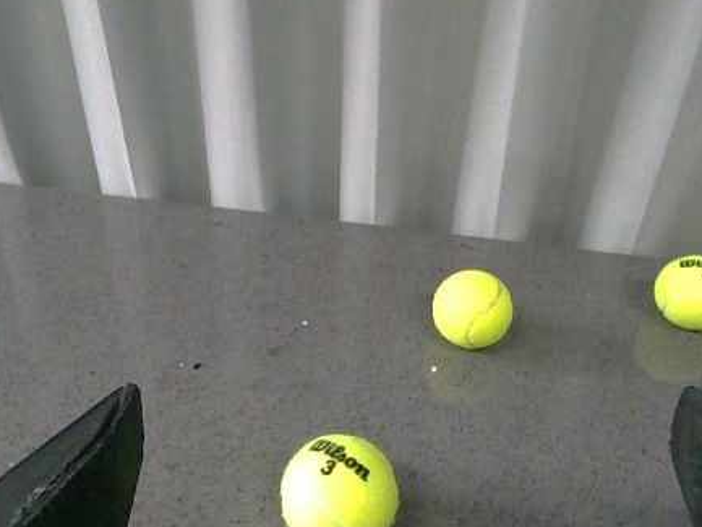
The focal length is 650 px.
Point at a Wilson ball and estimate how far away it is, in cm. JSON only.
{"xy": [339, 495], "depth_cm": 35.1}
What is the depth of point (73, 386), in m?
0.498
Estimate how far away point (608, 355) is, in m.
0.559
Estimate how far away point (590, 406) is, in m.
0.501
